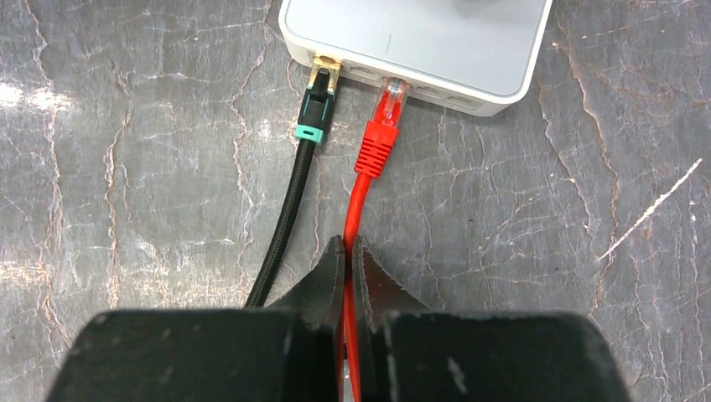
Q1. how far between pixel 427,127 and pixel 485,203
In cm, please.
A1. It comes to 4.4 centimetres.

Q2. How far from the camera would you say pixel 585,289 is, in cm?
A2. 16.7 centimetres.

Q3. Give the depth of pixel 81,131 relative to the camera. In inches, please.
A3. It's 6.3 inches away.

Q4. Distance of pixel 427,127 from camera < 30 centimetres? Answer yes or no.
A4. yes

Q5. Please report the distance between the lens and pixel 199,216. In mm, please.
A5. Maybe 162 millimetres.

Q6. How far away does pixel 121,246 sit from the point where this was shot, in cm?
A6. Roughly 16.1 centimetres.

